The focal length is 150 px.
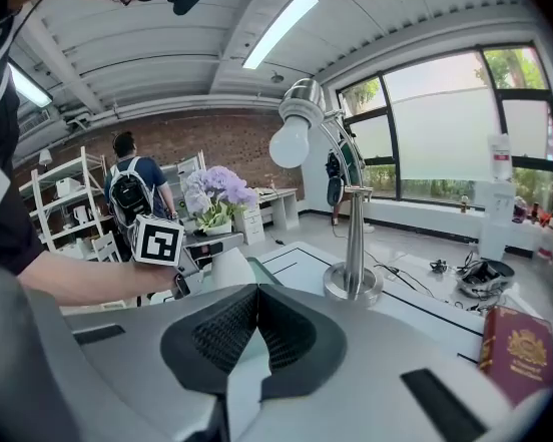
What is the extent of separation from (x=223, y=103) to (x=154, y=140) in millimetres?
1372

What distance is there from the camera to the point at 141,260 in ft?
0.562

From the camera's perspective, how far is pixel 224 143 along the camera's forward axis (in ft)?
8.310

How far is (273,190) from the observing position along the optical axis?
268.6 centimetres

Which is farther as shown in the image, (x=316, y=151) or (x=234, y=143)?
(x=316, y=151)

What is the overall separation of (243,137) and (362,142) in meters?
2.291

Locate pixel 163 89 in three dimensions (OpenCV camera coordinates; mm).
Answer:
(-1845, -2207, 1609)

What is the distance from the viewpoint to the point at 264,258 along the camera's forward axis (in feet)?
1.837

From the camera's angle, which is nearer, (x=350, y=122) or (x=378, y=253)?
(x=378, y=253)

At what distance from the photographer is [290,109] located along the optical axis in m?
0.159

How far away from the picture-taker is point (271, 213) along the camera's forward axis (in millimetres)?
3106

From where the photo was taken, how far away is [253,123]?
274.9 centimetres

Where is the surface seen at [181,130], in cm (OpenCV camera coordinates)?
(-163.0, -157.6, 209.0)

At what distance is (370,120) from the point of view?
220.2cm

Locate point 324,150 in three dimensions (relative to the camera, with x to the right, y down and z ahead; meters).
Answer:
(1.009, -1.442, 2.924)

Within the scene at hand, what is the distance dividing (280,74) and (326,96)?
3.226ft

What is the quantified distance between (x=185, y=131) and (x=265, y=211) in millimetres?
2156

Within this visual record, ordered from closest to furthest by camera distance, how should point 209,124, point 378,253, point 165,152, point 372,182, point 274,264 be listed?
point 274,264 < point 378,253 < point 165,152 < point 209,124 < point 372,182

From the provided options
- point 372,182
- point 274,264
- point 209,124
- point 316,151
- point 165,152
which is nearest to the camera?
point 274,264

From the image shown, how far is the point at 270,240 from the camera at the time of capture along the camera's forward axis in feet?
8.533

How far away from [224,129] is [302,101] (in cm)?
298.3

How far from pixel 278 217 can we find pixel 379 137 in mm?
2395

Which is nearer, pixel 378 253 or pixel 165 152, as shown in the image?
pixel 378 253
